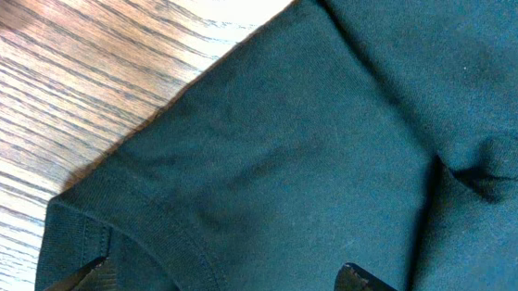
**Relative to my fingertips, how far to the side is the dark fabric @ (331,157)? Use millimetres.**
52mm right

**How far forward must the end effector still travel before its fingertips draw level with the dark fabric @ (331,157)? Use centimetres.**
6.7cm

